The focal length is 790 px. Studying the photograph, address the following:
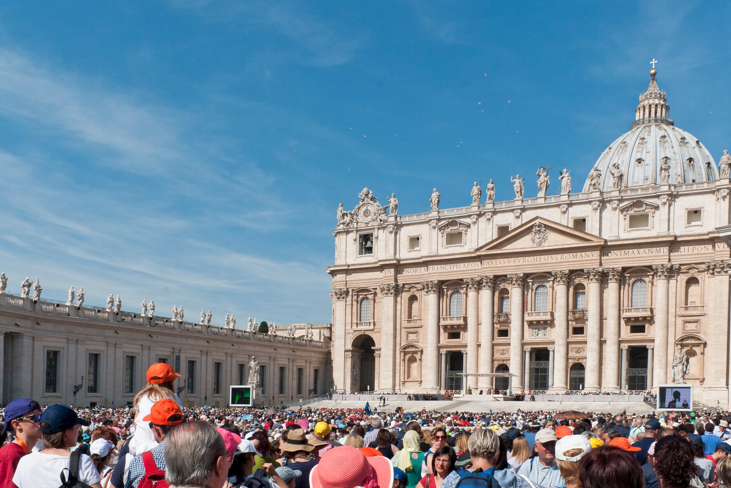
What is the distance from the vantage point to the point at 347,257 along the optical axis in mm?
75914

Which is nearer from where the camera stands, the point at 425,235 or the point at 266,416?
the point at 266,416

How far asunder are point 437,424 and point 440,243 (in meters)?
55.5

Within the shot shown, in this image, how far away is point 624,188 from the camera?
212 feet

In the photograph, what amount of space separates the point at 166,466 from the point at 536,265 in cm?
6322

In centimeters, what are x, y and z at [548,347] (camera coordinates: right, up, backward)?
(1493, -842, -6465)

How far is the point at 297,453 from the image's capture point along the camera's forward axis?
7362mm

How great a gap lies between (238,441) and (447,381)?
6535 centimetres

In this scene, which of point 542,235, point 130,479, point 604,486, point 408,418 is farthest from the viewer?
point 542,235

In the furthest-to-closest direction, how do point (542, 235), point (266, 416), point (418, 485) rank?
point (542, 235) → point (266, 416) → point (418, 485)

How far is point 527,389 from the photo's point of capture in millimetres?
65039

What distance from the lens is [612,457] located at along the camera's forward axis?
14.7 feet

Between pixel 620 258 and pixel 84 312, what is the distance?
133ft

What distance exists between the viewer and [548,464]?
8.50m

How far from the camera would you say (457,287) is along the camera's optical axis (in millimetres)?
69776

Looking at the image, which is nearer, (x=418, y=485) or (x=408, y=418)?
(x=418, y=485)

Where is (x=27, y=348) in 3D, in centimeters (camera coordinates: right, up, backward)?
(-2100, -647, -4890)

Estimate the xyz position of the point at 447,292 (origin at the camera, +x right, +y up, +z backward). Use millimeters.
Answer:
(7300, -4318, -70387)

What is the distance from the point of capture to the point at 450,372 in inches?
2762

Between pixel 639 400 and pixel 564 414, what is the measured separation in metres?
16.6

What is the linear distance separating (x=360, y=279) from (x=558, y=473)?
218 ft

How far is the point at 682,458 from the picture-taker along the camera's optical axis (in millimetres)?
5696

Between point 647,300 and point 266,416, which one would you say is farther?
point 647,300
